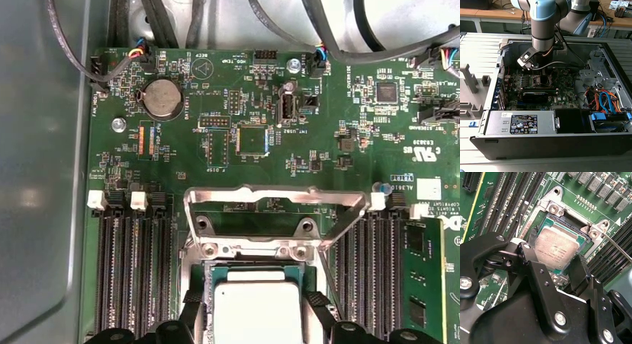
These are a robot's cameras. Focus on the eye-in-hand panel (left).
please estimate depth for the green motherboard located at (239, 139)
16.3cm.
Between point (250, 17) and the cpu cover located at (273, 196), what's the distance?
11.1cm.
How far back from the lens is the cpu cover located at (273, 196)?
16.2cm.
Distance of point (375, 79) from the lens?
16.6cm.
